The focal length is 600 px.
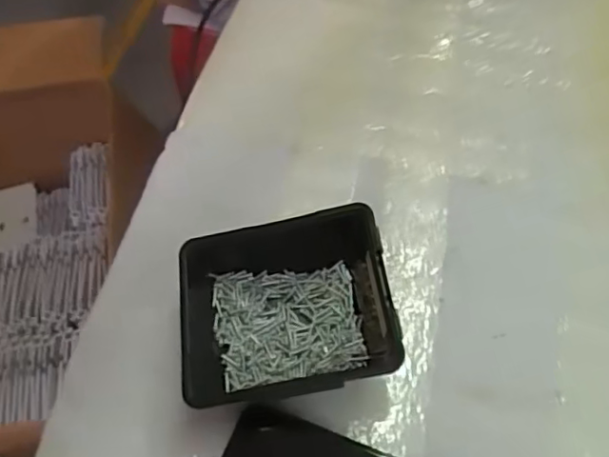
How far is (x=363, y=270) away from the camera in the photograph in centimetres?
46.6

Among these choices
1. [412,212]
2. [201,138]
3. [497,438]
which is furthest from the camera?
[201,138]

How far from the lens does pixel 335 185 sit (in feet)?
1.738

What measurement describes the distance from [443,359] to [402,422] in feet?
0.190

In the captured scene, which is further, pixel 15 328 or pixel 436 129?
pixel 15 328

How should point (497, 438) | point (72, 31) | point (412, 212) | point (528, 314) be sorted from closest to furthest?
point (497, 438) → point (528, 314) → point (412, 212) → point (72, 31)

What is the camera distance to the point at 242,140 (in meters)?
0.554

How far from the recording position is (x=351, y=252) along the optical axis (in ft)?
1.502

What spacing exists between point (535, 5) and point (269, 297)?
0.426m

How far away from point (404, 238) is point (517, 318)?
105 millimetres

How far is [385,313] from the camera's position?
38.6cm

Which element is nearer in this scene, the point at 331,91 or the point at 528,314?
the point at 528,314

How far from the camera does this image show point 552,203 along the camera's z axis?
49.5cm

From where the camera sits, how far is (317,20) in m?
0.624

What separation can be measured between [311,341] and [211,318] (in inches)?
2.94

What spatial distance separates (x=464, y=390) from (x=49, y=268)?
929mm

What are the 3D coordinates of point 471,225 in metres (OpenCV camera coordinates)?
(0.140, -0.003, 0.497)

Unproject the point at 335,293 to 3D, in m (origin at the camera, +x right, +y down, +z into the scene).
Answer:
(0.024, 0.050, 0.454)

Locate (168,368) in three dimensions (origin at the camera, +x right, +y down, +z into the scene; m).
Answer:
(-0.101, 0.104, 0.444)

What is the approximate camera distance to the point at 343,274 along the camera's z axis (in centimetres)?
46.1

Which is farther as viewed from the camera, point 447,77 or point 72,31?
point 72,31

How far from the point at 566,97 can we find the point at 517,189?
117 millimetres

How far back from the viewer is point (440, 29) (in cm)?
61.3
